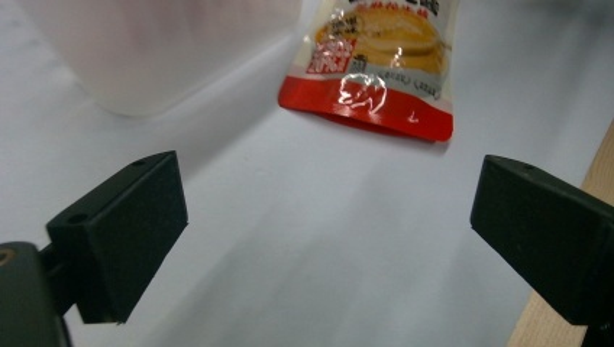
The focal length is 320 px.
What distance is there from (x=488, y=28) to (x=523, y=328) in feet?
0.633

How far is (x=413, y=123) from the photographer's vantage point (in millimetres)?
158

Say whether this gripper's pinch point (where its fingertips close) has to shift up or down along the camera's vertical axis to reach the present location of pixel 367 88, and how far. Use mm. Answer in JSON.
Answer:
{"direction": "up", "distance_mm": 46}

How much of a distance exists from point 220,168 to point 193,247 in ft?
0.129

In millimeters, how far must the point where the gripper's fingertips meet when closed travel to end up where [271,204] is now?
42

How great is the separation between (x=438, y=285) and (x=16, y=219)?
0.587ft

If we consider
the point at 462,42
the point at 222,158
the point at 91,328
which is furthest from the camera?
the point at 462,42

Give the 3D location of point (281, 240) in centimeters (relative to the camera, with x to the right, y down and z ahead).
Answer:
(-1.1, 2.8, 13.4)

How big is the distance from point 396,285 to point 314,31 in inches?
6.11

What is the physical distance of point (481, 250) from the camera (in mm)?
135

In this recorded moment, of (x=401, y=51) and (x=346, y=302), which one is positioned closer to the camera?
(x=346, y=302)

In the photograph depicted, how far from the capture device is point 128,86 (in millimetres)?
143

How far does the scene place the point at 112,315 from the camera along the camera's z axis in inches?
2.49

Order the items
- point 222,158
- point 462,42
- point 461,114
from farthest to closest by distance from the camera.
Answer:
point 462,42
point 461,114
point 222,158

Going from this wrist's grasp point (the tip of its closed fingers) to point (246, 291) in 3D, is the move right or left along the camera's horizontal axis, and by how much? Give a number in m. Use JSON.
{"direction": "left", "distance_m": 0.033}

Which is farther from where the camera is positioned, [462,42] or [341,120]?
[462,42]

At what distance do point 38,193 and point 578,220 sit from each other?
0.190 m

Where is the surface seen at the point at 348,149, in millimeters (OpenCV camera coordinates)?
(21, -12, 159)

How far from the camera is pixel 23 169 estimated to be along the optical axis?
0.475ft

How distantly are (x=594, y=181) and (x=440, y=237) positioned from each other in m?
0.090

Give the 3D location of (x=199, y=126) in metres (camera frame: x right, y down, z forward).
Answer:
(-0.056, -0.024, 0.162)

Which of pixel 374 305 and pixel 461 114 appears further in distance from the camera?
pixel 461 114

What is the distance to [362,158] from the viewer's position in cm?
15.7

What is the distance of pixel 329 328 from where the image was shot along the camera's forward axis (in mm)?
117

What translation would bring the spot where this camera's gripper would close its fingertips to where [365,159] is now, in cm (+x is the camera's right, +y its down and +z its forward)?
(1.9, -0.9, 4.5)

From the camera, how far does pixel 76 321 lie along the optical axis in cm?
10.2

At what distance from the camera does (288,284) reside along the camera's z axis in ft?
0.409
